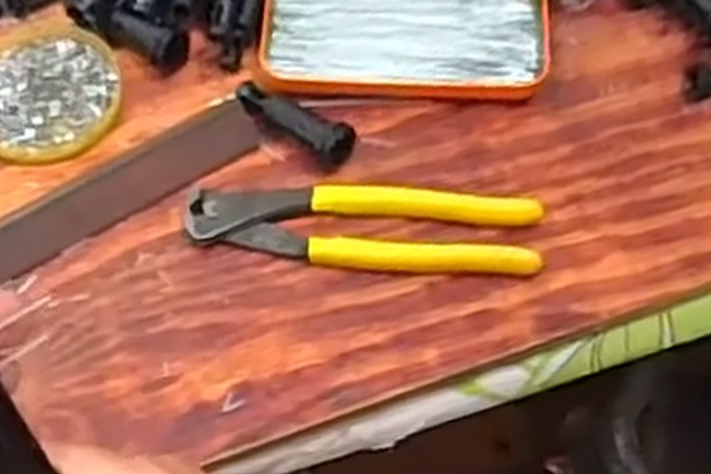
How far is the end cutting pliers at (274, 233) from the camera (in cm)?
52.3
